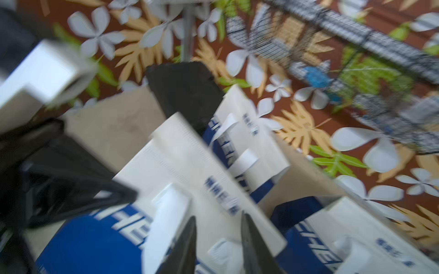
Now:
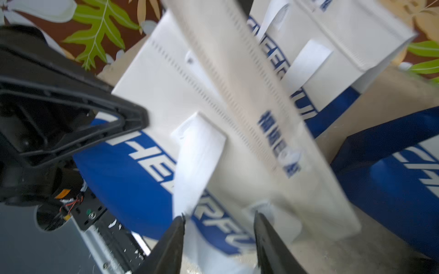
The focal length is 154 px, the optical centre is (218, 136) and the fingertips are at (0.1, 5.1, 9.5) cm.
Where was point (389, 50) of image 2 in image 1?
[282, 168]
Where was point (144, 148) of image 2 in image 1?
[129, 216]
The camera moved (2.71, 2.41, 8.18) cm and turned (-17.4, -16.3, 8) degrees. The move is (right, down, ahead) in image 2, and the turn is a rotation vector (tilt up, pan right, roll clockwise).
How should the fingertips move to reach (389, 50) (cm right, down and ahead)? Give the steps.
In image 1: (282, 168)
Lens distortion: small, but non-square pixels can throw off triangulation
Estimated depth: about 12.0 cm
Right of the camera: about 13.3 cm
Down from the camera: about -6.3 cm
From the fingertips = (right, down, depth) - fingertips = (13.3, -6.3, 12.0) - (0.1, 5.1, 9.5) = (13.2, -11.4, 2.5) cm
Between the fingers? no
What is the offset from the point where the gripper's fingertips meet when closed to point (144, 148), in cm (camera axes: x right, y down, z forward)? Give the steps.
In image 1: (129, 216)
Lens distortion: small
Without the rotation = (129, 216) rotated by (17.4, 16.3, -8) degrees = (193, 165)
Disparity in x = 193 - 144 = 49 px
Pixels from centre = 193 - 218 = -25 px
Depth = (focal length * move right - pixels from centre * move ahead) / disparity = (154 * 2.71 - (-25) * 8.18) / 49 = (417.34 - (-204.5)) / 49 = 621.84 / 49 = 12.7 cm
Right of the camera = (x - centre x) * depth / focal length = (144 - 218) * 12.7 / 154 = -6.1 cm
Down from the camera = (y - centre y) * depth / focal length = (148 - 136) * 12.7 / 154 = 1.0 cm
From the fingertips = (right, down, depth) - fingertips = (-6.1, 1.0, 12.7) - (0.1, 5.1, 9.5) = (-6.2, -4.1, 3.2) cm
Between the fingers? no
